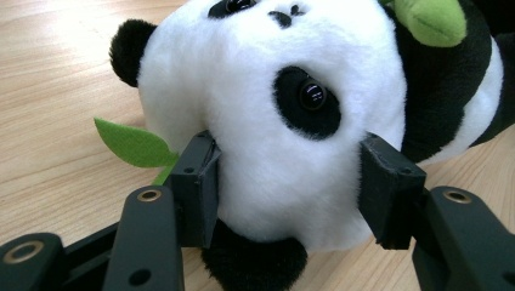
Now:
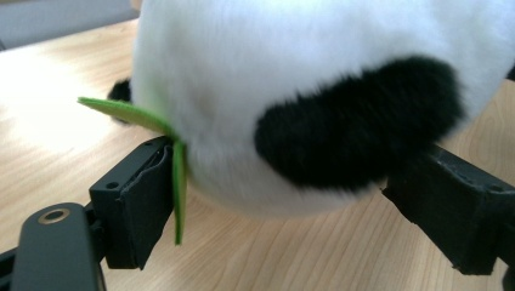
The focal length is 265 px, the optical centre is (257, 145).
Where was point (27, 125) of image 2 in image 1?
[63, 24]
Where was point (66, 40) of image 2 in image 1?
out of view
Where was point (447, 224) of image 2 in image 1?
on the gripper
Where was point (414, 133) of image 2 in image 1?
moved
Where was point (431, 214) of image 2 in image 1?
on the gripper
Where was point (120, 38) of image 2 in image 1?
out of view
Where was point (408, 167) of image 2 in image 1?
on the gripper
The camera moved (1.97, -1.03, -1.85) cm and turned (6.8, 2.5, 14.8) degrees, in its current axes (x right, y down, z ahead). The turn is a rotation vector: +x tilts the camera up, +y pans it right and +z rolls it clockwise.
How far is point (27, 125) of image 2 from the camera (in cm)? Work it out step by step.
Match in image 1: (63, 24)
Lens distortion: small
Corrected for the turn = (63, 24) rotated by (-6.8, -2.5, -14.8) degrees = (31, 110)
Parallax in y = 110 - 125 = -15 px
Pixels from centre = 110 - 145 = -35 px
Depth = (focal length * move down - pixels from centre * move ahead) / parallax = (265 * (-1.03) - (-35) * (-1.85)) / (-15) = (-272.95 - 64.75) / (-15) = -337.7 / (-15) = 22.5 cm
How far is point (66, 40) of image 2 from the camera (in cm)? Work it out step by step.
Match in image 1: out of view, so can't triangulate
Depth: about 32.1 cm
